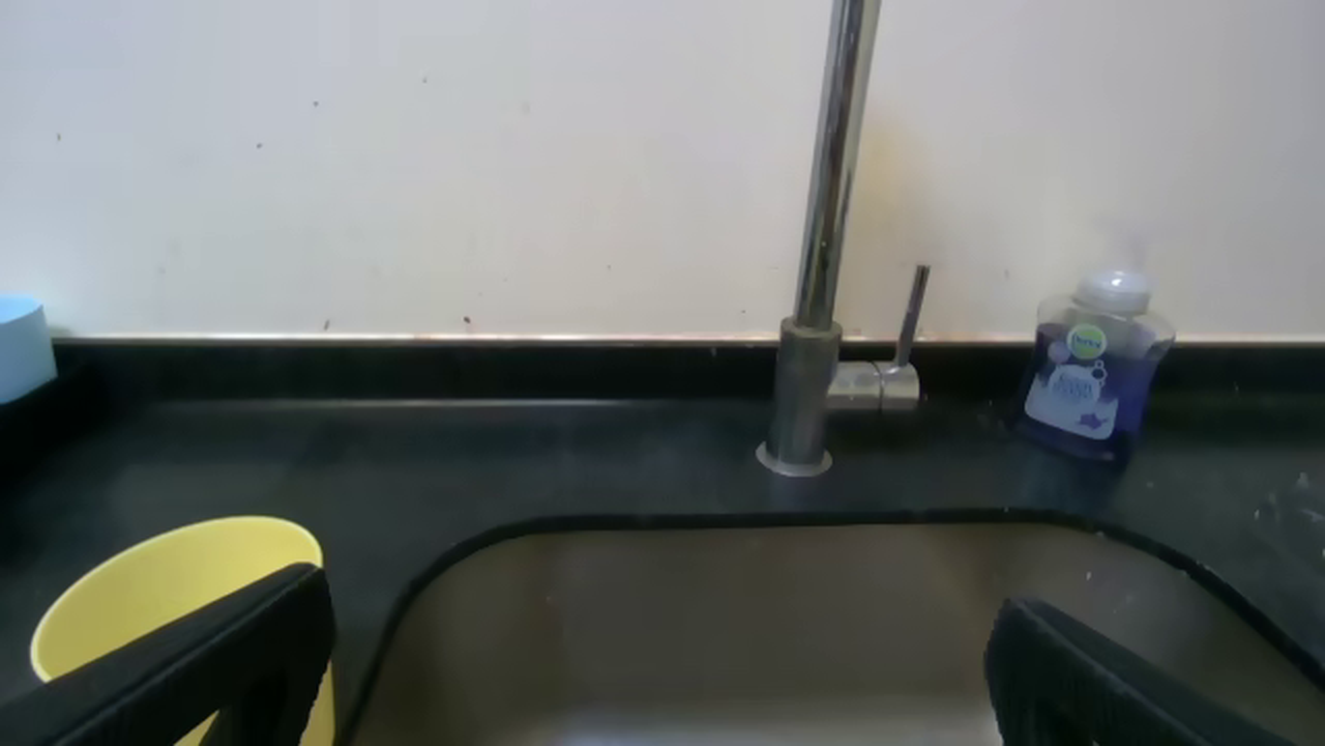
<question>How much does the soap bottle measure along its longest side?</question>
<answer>10.9 centimeters.</answer>
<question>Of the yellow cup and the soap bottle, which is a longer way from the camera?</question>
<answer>The soap bottle.</answer>
